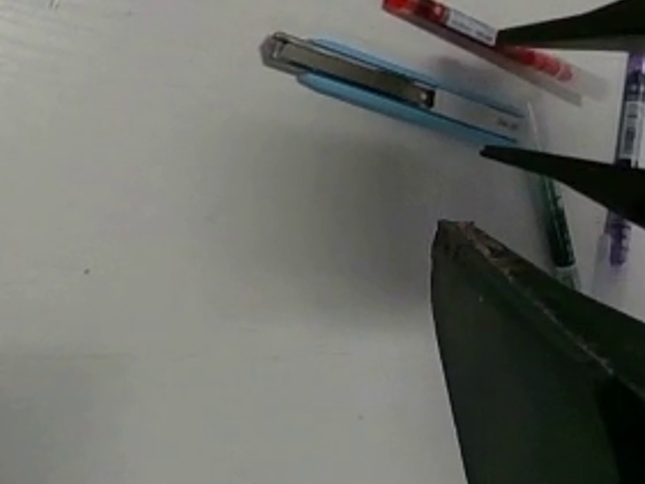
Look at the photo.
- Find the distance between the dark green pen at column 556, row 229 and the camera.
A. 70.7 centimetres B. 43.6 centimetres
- B
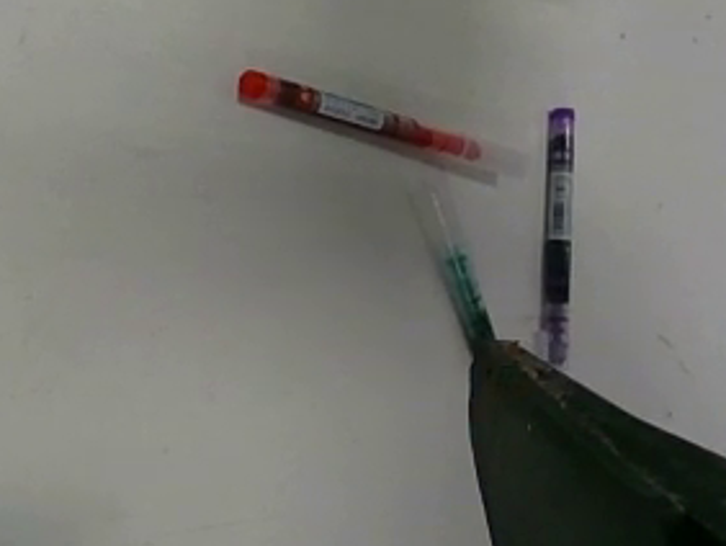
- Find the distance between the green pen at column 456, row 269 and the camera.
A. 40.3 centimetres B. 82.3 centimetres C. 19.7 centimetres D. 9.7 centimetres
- A
